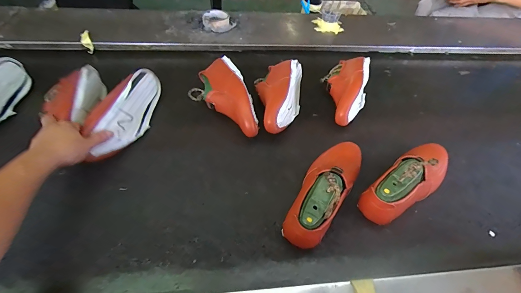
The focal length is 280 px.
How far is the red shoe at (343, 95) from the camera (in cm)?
73.7
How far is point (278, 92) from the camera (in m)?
0.66
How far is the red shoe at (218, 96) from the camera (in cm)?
67.4
